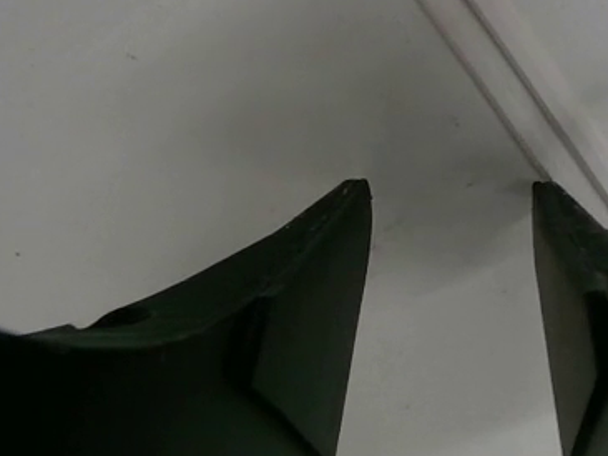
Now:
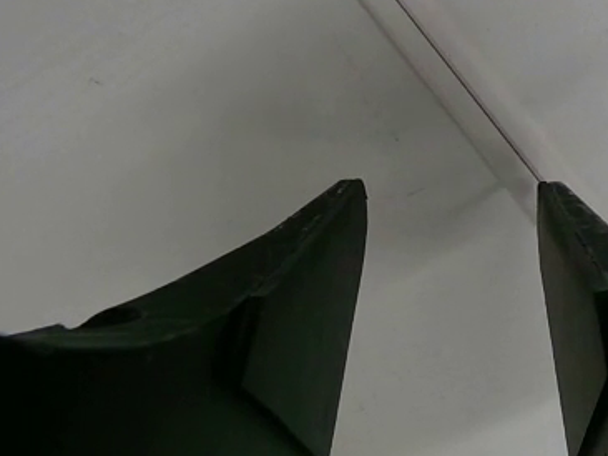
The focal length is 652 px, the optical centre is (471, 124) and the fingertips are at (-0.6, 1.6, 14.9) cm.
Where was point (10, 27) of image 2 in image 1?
out of view
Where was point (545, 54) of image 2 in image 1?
out of view
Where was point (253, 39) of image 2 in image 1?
[290, 17]
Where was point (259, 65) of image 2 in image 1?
[295, 46]
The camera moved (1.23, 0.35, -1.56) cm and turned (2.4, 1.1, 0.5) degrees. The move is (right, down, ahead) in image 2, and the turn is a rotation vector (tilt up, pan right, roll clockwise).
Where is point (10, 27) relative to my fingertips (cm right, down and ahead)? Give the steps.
Same point in image 1: out of view, so can't triangulate
Depth by eye ≈ 15.2 cm
Right of the camera ≈ -10.9 cm
Down from the camera ≈ -2.3 cm
From the fingertips = (right, down, depth) - fingertips = (-10.9, -2.3, 15.2) - (-0.6, 1.6, 14.9) = (-10.3, -3.9, 0.3) cm
Between the fingers? no
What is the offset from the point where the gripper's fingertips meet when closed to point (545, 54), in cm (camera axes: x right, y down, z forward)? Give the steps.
Same point in image 1: out of view, so can't triangulate
Depth by eye ≈ 15.3 cm
Right of the camera = (x - centre x) · depth / focal length = (545 - 471) · 15.3 / 652 = 1.7 cm
Down from the camera = (y - centre y) · depth / focal length = (54 - 124) · 15.3 / 652 = -1.6 cm
From the fingertips = (right, down, depth) - fingertips = (1.7, -1.6, 15.3) - (-0.6, 1.6, 14.9) = (2.3, -3.2, 0.4) cm
Between the fingers? no
